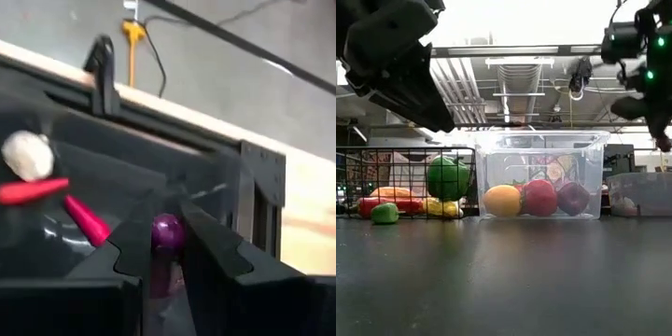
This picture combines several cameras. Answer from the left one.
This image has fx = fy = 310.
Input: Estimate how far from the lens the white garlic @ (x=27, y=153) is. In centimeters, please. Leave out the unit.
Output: 22.9
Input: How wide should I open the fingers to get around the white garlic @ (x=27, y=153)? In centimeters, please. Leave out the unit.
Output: 3.5
